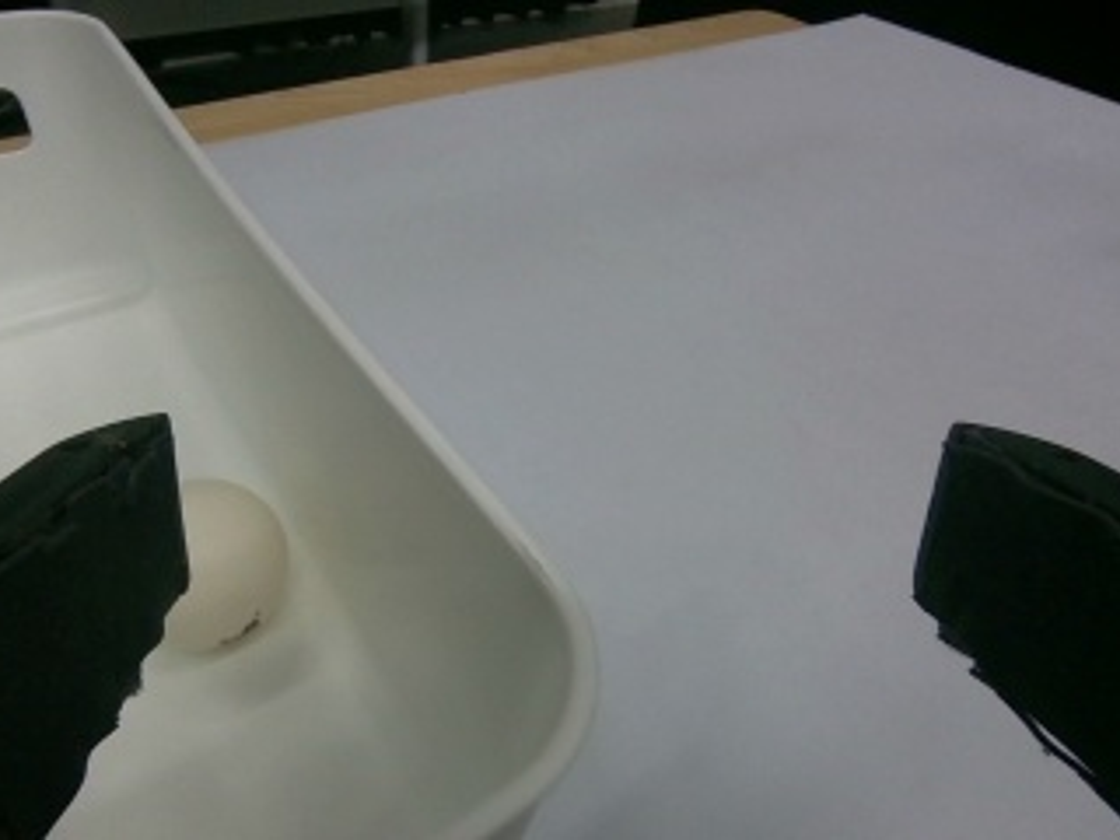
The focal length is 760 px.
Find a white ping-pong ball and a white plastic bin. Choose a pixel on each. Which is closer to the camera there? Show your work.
White ping-pong ball: at (236, 533), depth ≈ 17.8 cm
White plastic bin: at (8, 299), depth ≈ 27.6 cm
Comparison: 17.8 < 27.6
Closer to the camera: white ping-pong ball
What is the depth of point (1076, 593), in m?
0.069
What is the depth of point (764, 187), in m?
0.397
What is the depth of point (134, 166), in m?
0.255
